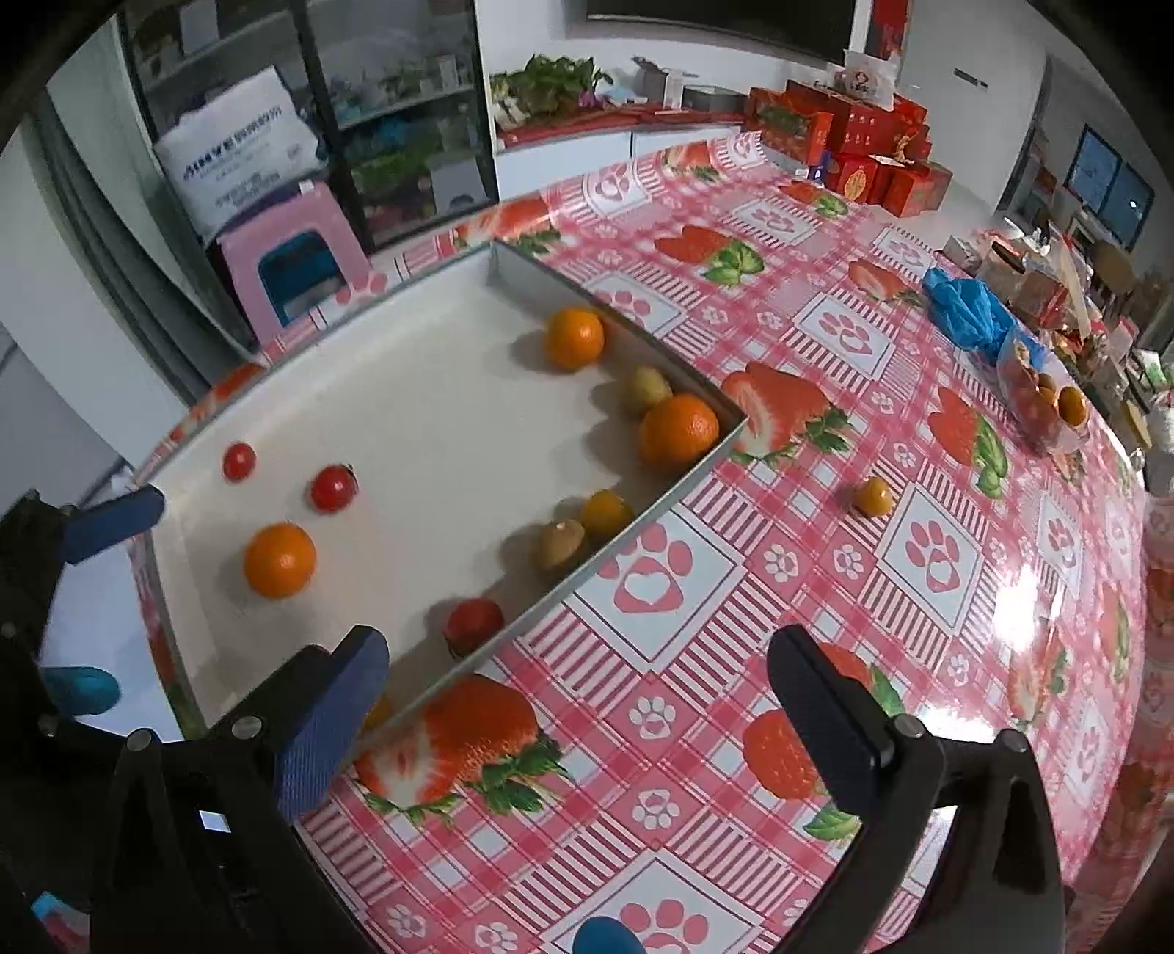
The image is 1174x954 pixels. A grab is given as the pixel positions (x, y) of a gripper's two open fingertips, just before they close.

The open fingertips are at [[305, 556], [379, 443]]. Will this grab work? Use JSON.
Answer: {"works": false, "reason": "blocked"}

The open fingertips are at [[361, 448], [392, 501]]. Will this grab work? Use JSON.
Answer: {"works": false, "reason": "slips"}

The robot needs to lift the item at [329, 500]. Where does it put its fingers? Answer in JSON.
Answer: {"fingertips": [[330, 460], [369, 528]]}

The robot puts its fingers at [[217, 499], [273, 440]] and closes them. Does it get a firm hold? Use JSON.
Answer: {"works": true}

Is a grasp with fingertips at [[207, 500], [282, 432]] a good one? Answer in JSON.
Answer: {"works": true}

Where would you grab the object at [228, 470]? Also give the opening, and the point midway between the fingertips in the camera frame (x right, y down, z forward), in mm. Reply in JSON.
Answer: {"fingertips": [[216, 496], [271, 439]], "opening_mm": 51, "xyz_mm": [-200, -20, 218]}

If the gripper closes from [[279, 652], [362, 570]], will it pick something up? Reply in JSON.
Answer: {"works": false, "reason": "slips"}

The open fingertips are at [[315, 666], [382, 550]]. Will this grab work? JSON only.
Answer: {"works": false, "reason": "misses"}

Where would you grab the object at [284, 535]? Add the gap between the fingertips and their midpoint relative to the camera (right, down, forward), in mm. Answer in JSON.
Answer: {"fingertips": [[267, 623], [322, 520]], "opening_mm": 59, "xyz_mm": [-137, 34, 187]}

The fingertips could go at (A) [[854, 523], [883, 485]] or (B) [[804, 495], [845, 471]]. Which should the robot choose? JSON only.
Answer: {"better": "A", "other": "misses"}

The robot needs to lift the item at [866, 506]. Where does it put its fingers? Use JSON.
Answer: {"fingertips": [[842, 530], [889, 478]]}

